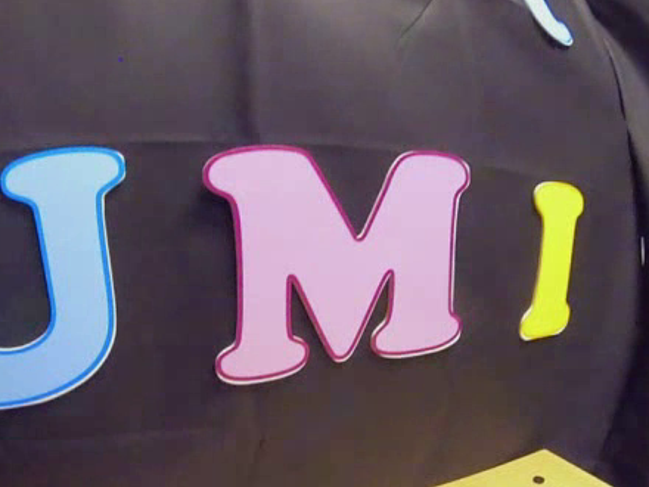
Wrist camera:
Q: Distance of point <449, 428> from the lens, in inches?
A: ~28.3 in
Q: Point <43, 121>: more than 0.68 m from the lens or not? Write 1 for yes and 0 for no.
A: 0
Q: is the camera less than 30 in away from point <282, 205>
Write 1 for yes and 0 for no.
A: 1
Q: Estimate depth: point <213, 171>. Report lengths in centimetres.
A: ~50.1 cm
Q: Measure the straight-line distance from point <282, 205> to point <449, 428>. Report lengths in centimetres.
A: ~50.0 cm
